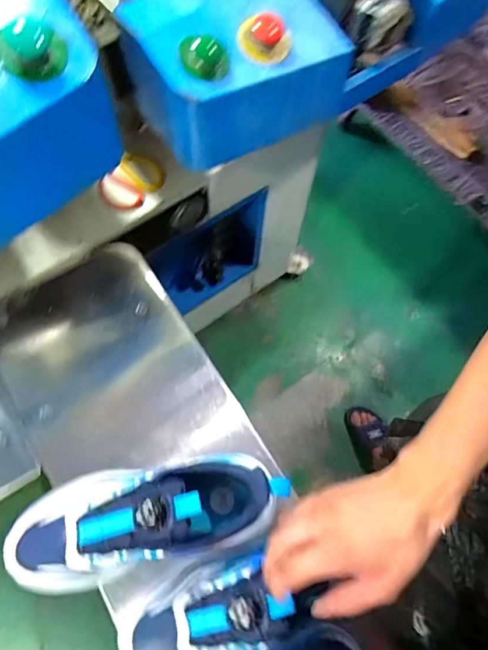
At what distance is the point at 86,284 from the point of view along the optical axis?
686 millimetres

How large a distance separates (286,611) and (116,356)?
511mm

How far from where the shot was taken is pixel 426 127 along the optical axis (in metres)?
1.419

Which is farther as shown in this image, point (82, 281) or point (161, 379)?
point (161, 379)

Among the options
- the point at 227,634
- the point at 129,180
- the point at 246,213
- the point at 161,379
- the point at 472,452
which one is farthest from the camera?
the point at 246,213

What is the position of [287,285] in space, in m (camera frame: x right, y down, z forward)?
(0.136, -0.129, 1.446)

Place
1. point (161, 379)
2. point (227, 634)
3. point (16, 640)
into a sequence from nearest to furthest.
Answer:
point (227, 634)
point (16, 640)
point (161, 379)

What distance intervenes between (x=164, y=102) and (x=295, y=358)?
956 mm

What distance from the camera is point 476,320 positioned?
4.539ft

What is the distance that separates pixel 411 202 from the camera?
1.476 meters

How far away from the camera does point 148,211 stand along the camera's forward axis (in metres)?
0.744

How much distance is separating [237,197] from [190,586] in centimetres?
70.2

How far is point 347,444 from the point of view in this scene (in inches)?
49.53

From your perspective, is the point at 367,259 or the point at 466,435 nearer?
the point at 466,435

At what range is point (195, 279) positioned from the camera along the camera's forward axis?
3.773 feet

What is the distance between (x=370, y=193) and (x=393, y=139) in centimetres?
21.6

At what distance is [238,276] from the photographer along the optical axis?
1206 mm

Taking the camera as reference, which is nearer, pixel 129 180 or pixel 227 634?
pixel 227 634

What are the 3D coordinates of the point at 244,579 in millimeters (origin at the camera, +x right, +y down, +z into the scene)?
(0, 230, 427)

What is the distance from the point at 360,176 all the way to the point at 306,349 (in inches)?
24.99

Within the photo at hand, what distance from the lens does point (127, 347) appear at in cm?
79.5

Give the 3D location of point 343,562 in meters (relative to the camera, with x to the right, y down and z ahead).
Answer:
(0.073, 0.175, 0.351)

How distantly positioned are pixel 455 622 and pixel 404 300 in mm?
1074
